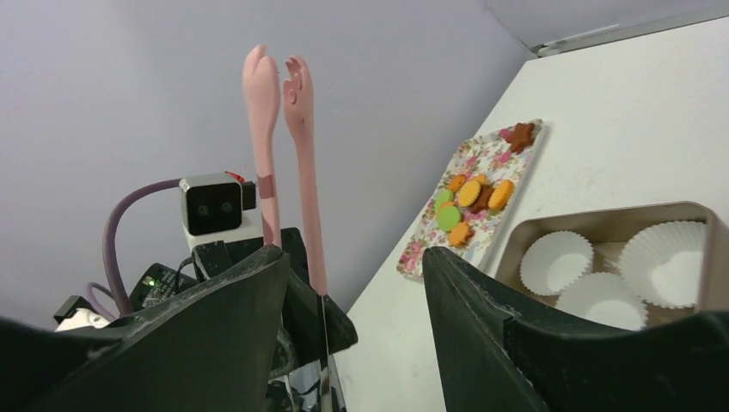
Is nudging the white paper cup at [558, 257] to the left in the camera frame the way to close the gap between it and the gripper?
yes

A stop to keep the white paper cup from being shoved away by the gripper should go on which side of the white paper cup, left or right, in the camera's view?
right

